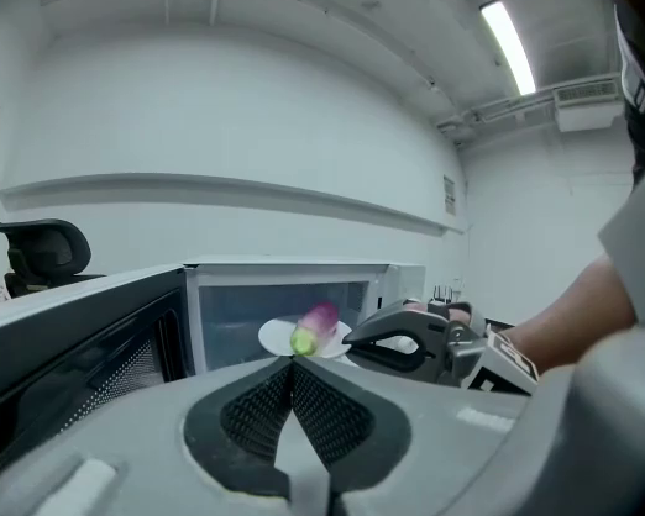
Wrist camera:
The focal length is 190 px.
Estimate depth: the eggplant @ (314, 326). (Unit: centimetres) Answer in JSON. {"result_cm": 19.4}
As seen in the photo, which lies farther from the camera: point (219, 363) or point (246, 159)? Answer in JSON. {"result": "point (246, 159)"}
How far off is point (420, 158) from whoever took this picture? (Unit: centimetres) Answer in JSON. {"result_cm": 215.7}
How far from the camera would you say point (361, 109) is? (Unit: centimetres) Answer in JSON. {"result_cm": 162.1}
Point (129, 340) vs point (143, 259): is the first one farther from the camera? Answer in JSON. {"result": false}
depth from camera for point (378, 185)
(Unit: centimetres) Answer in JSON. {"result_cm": 174.1}
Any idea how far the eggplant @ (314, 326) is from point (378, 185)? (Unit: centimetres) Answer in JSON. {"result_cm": 181.5}
